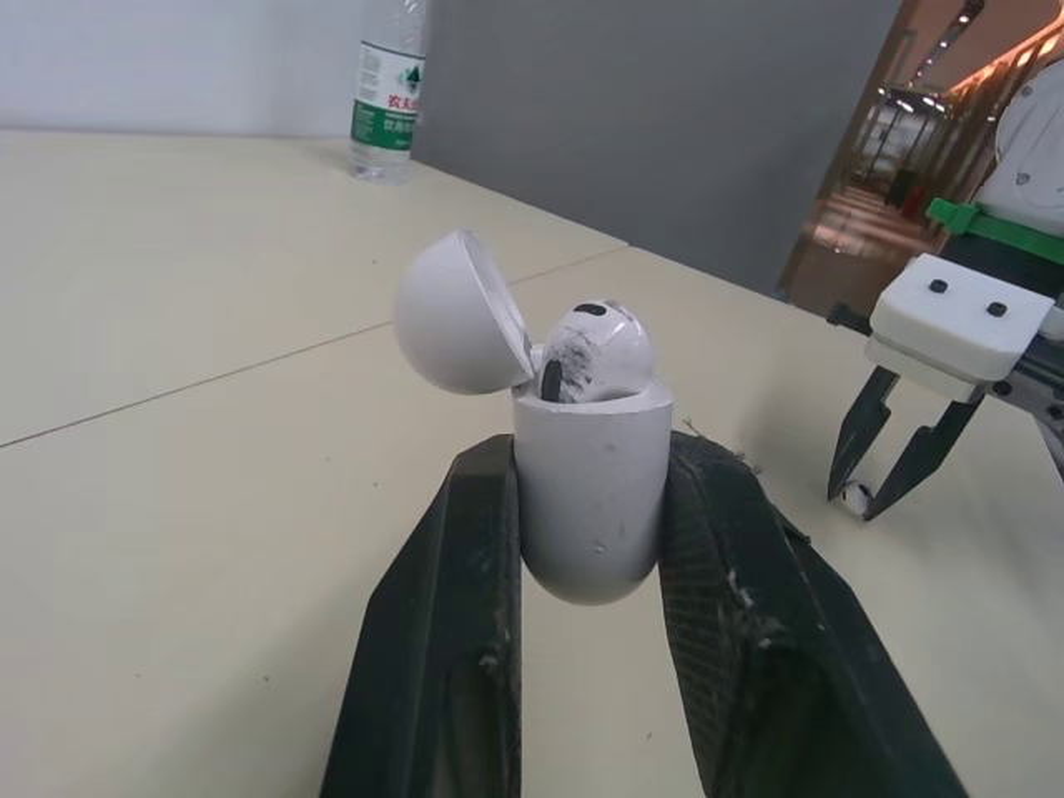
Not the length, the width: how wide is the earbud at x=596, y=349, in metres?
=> About 0.014 m.
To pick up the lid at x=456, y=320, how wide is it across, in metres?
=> About 0.015 m.
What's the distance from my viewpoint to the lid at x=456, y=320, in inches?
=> About 3.1 in.
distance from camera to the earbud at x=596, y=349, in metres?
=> About 0.079 m.
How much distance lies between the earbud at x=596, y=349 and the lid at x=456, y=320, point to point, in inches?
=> About 0.7 in.
